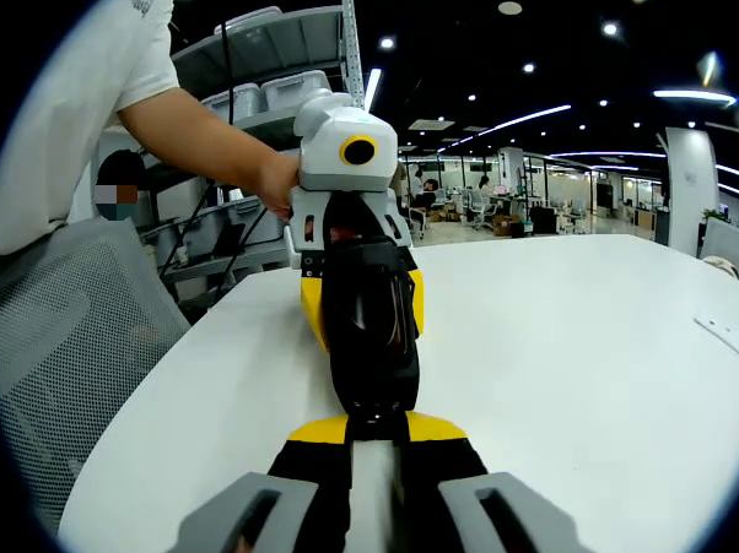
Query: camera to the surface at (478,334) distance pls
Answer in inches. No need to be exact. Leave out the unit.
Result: 7
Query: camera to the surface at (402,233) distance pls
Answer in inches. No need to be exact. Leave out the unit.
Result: 9
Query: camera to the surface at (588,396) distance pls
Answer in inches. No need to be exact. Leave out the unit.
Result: 4
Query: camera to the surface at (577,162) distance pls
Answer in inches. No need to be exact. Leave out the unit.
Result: 173
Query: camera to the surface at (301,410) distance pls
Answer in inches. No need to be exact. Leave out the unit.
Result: 5
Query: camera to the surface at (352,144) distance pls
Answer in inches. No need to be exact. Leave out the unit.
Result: 7
